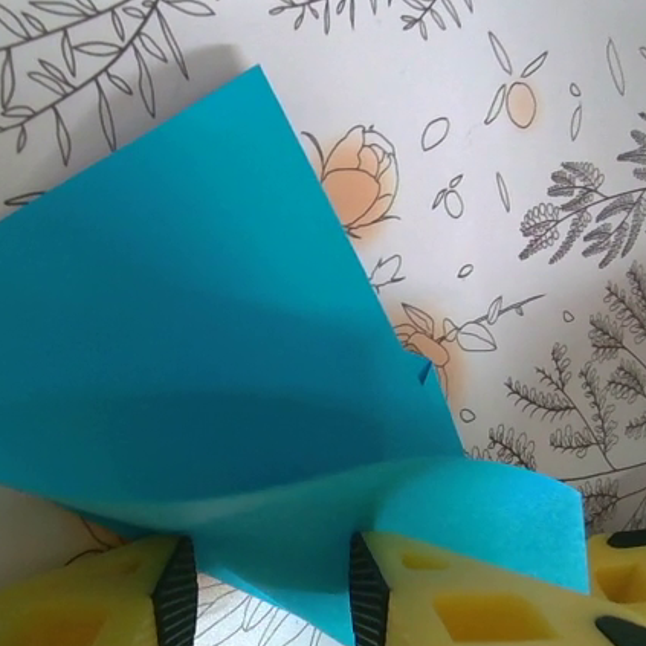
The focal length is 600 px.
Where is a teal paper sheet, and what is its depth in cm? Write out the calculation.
Position in the image: (161, 350)
Edge pixels: (148, 527), (303, 157)
Size in the image = √((303 − 148)² + (527 − 157)²) = 401 px
Real size ≈ 6.2 cm
Distance = focal length × real size / size in the image = 600 × 6.2 / 401 = 9.3 cm
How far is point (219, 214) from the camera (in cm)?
8.9
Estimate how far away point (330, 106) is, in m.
0.100
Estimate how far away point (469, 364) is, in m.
0.123
